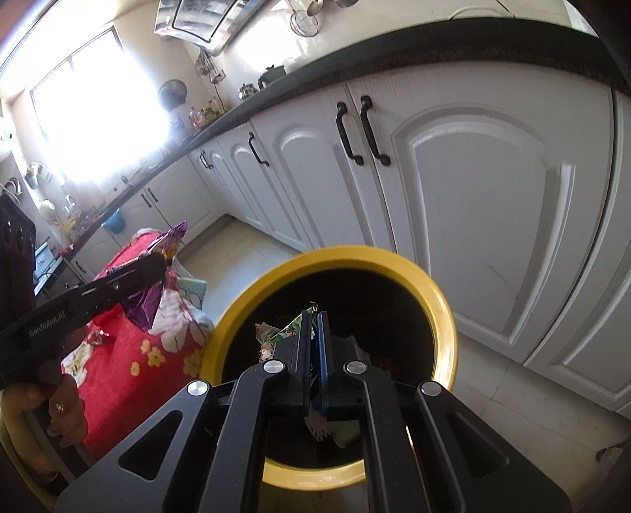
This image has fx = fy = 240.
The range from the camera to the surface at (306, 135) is 19 inches.
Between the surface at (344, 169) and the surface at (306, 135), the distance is 5 inches.
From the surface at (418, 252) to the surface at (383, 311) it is 9 inches.
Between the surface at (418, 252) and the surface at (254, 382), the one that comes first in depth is the surface at (254, 382).
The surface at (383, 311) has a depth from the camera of 12 inches.
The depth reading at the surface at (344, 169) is 19 inches.
